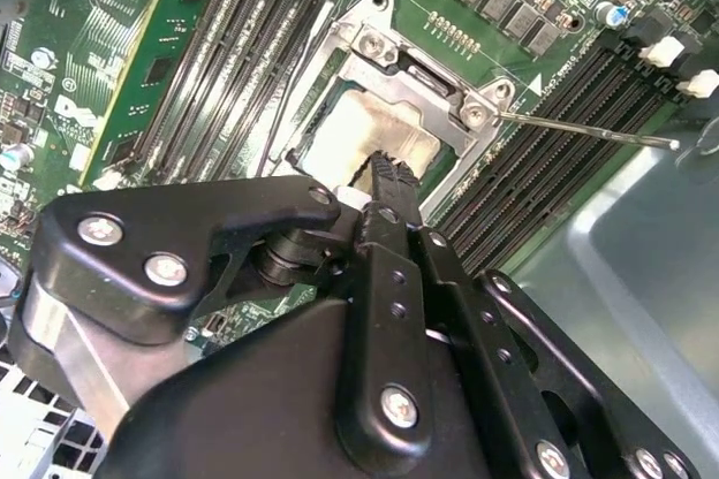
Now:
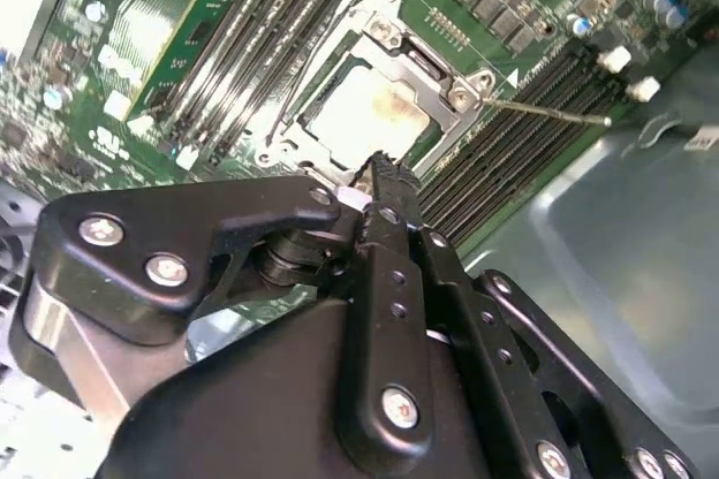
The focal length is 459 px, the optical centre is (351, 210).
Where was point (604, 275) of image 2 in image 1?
[673, 322]
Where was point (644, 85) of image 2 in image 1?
[702, 79]
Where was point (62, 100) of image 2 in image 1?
[21, 160]
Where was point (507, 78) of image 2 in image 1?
[529, 86]
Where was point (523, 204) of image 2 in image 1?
[559, 227]
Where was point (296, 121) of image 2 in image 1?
[285, 159]
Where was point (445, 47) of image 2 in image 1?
[451, 57]
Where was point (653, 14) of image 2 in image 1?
out of view
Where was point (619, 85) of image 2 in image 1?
[670, 82]
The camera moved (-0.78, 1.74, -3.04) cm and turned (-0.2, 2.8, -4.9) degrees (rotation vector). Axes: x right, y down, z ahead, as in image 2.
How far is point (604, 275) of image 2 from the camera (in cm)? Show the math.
Same point in image 1: (673, 322)
Lens distortion: small
Without the rotation = (673, 322) rotated by (0.2, -2.8, 4.9) degrees = (630, 342)
Parallax in y = 342 - 275 = 67 px
Pixels from centre = 342 - 210 = 132 px
Depth = (focal length · move down - pixels from centre · move ahead) / parallax = (459 · 1.74 - 132 · (-3.04)) / 67 = (798.66 - (-401.28)) / 67 = 1199.94 / 67 = 17.9 cm
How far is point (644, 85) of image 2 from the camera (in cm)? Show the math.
Same point in image 1: (702, 79)
Lens distortion: small
Without the rotation = (702, 79) rotated by (0.2, -2.8, 4.9) degrees = (677, 110)
Parallax in x = 677 - 644 = 33 px
Pixels from centre = 677 - 351 = 326 px
Depth = (focal length · move right - pixels from centre · move ahead) / parallax = (459 · (-0.78) - 326 · (-3.04)) / 33 = (-358.02 - (-991.04)) / 33 = 633.02 / 33 = 19.2 cm
